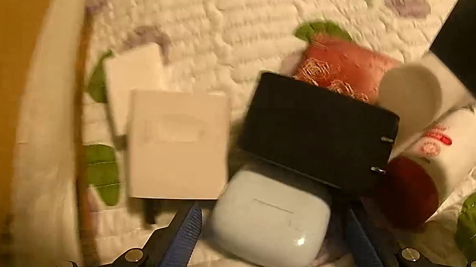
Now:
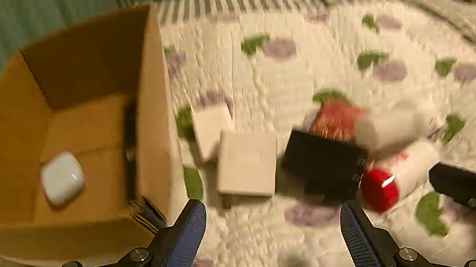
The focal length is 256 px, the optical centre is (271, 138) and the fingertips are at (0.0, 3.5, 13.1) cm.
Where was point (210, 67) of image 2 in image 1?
out of view
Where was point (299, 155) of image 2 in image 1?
[275, 120]
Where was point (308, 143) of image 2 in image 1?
[291, 96]
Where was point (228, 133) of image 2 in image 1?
[143, 94]
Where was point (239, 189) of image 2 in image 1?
[162, 193]
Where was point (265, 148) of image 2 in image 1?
[207, 117]
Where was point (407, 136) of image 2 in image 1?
[451, 105]
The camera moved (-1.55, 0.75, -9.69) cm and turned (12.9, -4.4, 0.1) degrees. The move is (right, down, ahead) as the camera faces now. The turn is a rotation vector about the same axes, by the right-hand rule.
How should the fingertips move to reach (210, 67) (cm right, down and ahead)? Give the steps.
Same point in image 1: out of view, so can't triangulate
Depth by eye ≈ 28.9 cm
Right of the camera ≈ -7.3 cm
Down from the camera ≈ -8.4 cm
From the fingertips = (right, down, depth) − fingertips = (-7.3, -8.4, 28.9) − (0.0, 3.5, 13.1) = (-7.3, -11.9, 15.8) cm
Between the fingers? no
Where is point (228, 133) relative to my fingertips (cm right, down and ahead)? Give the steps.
Same point in image 1: (143, 94)
Lens distortion: too large to triangulate
Depth by eye ≈ 20.8 cm
Right of the camera = (x − centre x) × depth ÷ focal length = (228 − 271) × 20.8 ÷ 256 = -3.5 cm
Down from the camera = (y − centre y) × depth ÷ focal length = (133 − 138) × 20.8 ÷ 256 = -0.4 cm
From the fingertips = (right, down, depth) − fingertips = (-3.5, -0.4, 20.8) − (0.0, 3.5, 13.1) = (-3.5, -3.9, 7.7) cm
Between the fingers? no
